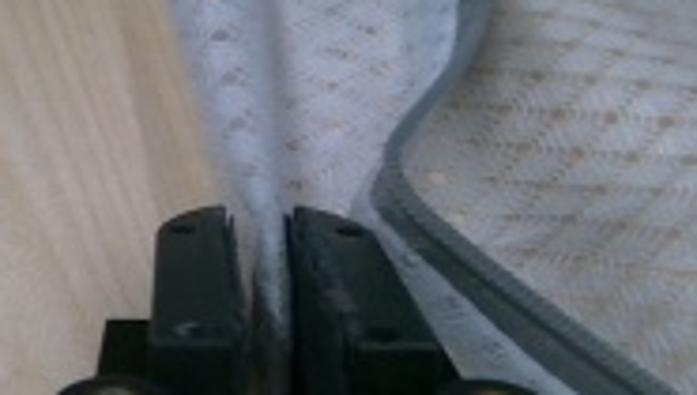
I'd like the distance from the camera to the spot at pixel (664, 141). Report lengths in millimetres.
117 millimetres
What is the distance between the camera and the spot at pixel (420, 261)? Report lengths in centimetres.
10.1 centimetres
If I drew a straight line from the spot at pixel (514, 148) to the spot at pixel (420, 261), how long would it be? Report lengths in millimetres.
23 millimetres
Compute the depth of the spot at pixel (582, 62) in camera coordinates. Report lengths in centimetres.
12.3 centimetres
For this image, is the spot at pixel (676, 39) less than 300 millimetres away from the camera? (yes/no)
yes
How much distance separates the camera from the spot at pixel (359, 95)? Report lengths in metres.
0.115 metres
